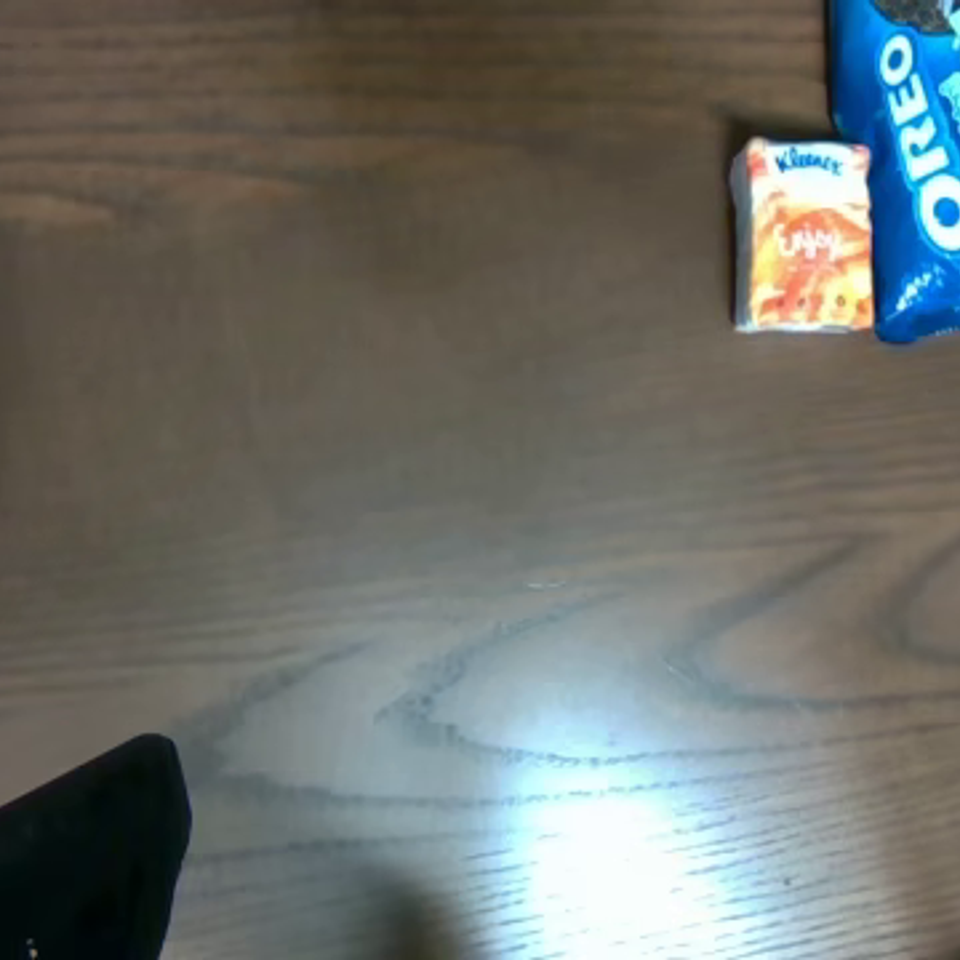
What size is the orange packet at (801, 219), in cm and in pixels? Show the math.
Real size: about 7.0 cm
Edges: (801, 145), (801, 329)
Size in pixels = 329 - 145 = 184 px
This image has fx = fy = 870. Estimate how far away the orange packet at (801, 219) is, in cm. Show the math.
Distance from the camera = focal length * real size / size in pixels = 870 * 7.0 / 184 = 33.1 cm
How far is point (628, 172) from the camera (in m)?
0.357
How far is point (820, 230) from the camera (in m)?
0.339
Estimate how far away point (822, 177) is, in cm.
33.6
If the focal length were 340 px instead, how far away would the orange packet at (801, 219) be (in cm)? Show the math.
Distance from the camera = focal length * real size / size in pixels = 340 * 7.0 / 184 = 12.9 cm
